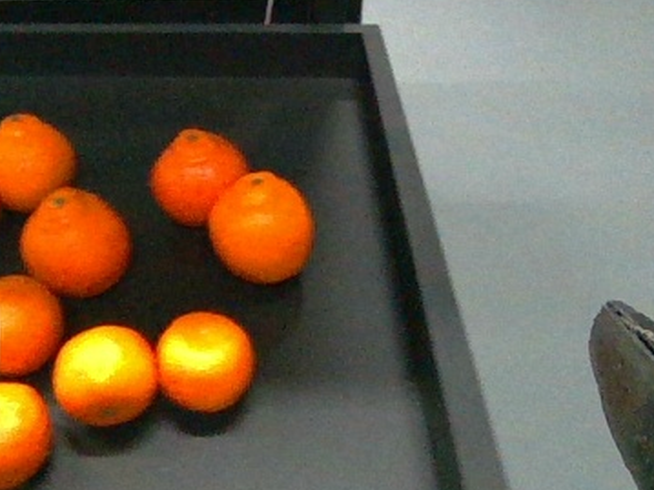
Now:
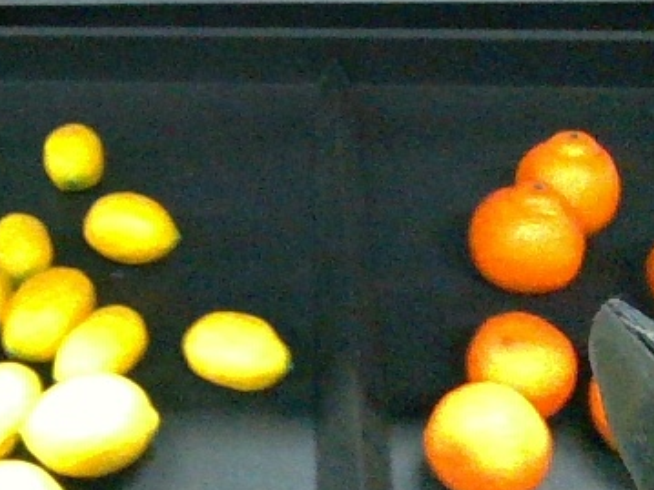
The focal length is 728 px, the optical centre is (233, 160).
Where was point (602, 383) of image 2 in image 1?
on the gripper
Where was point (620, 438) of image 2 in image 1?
on the gripper
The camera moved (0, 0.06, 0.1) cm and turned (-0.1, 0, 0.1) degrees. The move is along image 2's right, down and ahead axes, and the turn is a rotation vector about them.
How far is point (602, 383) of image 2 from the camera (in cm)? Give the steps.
Same point in image 1: it moves with the camera, so can't triangulate
Depth by eye ~ 9.9 cm
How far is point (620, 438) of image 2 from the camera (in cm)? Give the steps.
Same point in image 1: it moves with the camera, so can't triangulate
Depth by eye ~ 9.4 cm
